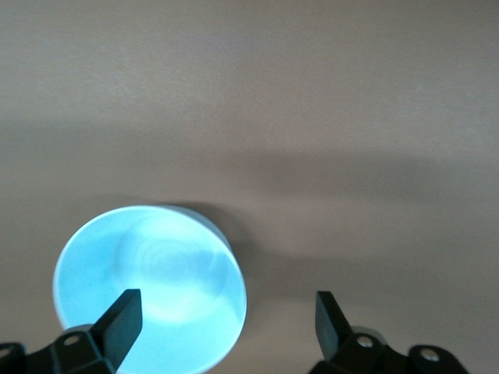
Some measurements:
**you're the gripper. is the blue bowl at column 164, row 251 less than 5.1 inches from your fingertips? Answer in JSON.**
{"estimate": true}

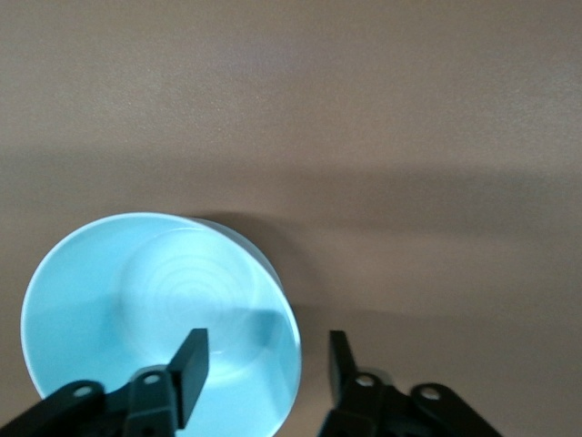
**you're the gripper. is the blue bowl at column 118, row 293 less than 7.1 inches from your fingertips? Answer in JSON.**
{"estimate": true}

